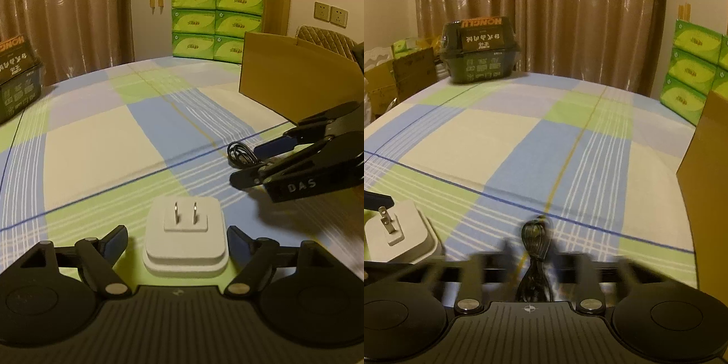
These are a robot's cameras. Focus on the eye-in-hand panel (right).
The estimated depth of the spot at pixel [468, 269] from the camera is 7.7 centimetres.
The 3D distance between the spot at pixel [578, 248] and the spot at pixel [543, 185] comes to 8.0 centimetres.
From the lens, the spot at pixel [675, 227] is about 18.9 centimetres away.
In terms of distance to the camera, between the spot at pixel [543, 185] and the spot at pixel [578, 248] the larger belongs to the spot at pixel [543, 185].
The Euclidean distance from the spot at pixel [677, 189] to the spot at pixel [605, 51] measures 121.7 centimetres.
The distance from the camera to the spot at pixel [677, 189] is 23.0 centimetres.
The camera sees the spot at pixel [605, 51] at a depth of 109.7 centimetres.
